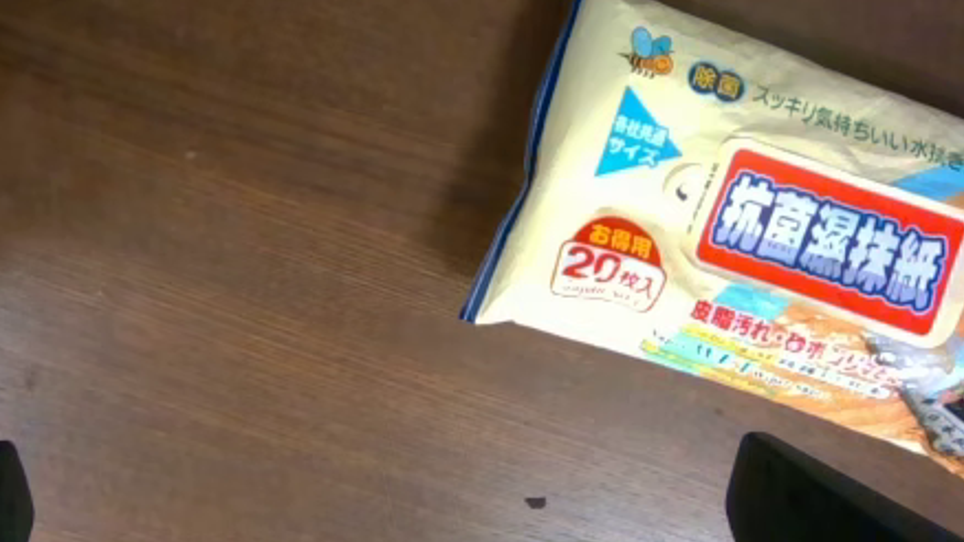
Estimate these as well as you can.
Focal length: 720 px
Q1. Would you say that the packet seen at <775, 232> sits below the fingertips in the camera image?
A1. no

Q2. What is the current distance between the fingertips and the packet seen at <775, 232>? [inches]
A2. 8

